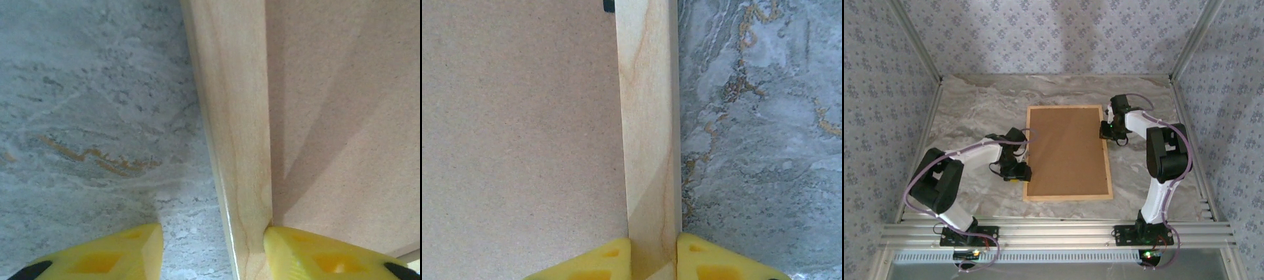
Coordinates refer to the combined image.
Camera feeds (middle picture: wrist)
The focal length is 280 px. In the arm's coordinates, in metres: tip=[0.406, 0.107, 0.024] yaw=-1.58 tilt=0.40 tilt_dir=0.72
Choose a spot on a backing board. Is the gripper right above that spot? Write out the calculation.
Backing board: pixel (514, 117)
Going straight down, the gripper lands at: (653, 250)
Offset right in the image: about -0.056 m
Offset up in the image: about 0.044 m
Image right, in the arm's axes = (cos(yaw), sin(yaw)) = (cos(-1.58), sin(-1.58)) = (-0.009, -1.000)
Image up, in the arm's axes = (-sin(yaw), cos(yaw)) = (1.000, -0.009)
Move = offset right * image right + offset up * image up = -0.056 * (-0.009, -1.000) + 0.044 * (1.000, -0.009) = (0.045, 0.056) m
New position = tip + move = (0.406, 0.107) + (0.045, 0.056) = (0.451, 0.163) m
Length of the move = sqrt(0.045^2 + 0.056^2) = 0.072 m
Lined up (within 0.02 m)? 0.072 >= 0.02, so no
